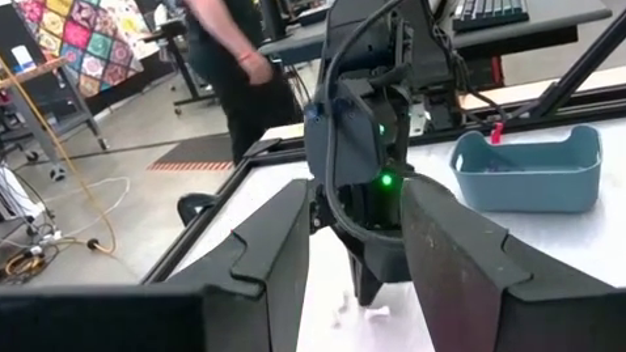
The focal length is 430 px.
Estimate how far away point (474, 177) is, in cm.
46.7
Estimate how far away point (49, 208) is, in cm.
324.4
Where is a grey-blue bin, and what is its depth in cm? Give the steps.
Location: (516, 177)
Edge pixels: (453, 169), (600, 169)
Span in the image = 600 − 453 = 147 px
Real span ≈ 15.1 cm
Distance from the camera = focal length × real span ÷ span in the image = 430 × 15.1 ÷ 147 = 44.2 cm
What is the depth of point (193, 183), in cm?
289.5
